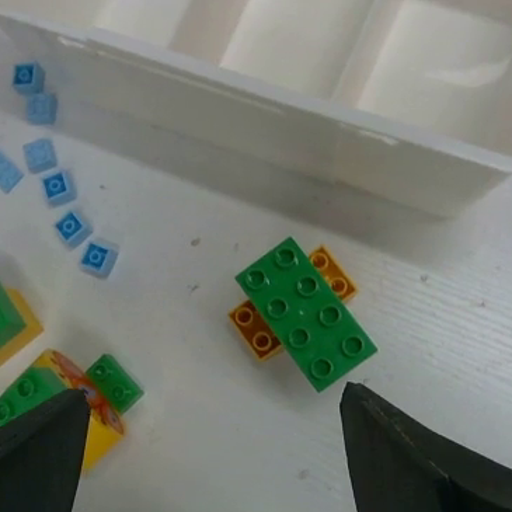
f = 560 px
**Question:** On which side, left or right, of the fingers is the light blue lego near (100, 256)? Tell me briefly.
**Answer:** Left for the light blue lego near (100, 256).

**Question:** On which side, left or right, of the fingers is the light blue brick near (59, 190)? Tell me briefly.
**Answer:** Left for the light blue brick near (59, 190).

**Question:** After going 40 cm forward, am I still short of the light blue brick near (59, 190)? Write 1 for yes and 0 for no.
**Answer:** 0

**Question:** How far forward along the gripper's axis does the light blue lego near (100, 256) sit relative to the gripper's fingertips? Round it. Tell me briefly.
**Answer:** 16 cm more.

